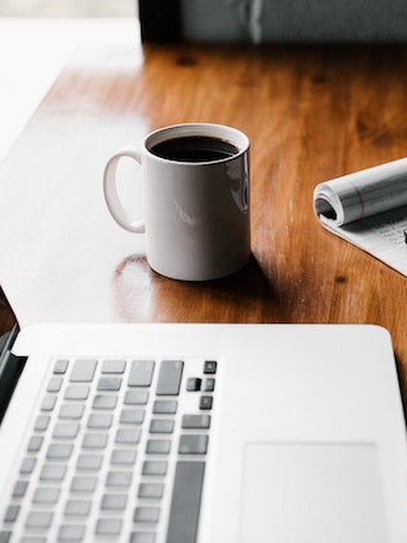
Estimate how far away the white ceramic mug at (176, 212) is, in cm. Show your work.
Edge pixels: (182, 123), (182, 281)
Real size ≈ 13.8 cm
Size in the image = 281 - 123 = 158 px
Focal length ≈ 920 px
Distance = focal length × real size / size in the image = 920 × 13.8 / 158 = 80.4 cm
